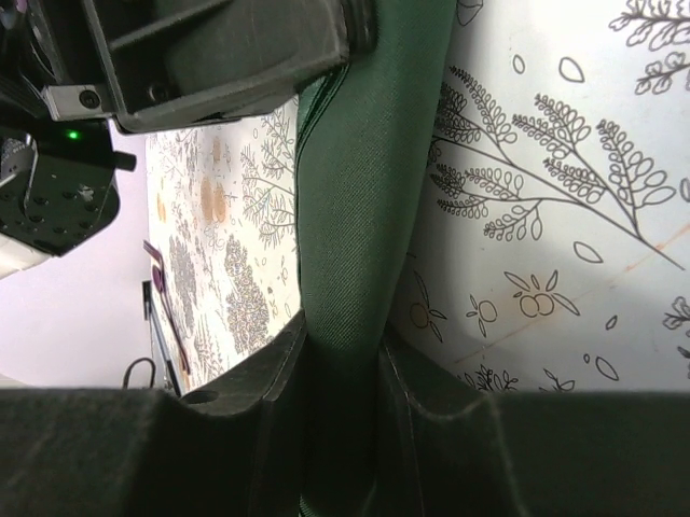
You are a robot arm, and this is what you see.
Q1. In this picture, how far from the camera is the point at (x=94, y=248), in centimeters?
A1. 73.2 centimeters

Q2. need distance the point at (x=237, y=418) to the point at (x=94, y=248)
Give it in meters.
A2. 0.808 meters

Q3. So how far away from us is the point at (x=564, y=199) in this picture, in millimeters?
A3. 89 millimeters

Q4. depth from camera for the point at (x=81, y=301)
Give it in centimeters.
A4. 77.3 centimeters

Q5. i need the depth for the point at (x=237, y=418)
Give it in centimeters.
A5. 4.7 centimeters

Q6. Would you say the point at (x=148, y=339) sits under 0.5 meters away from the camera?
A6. No

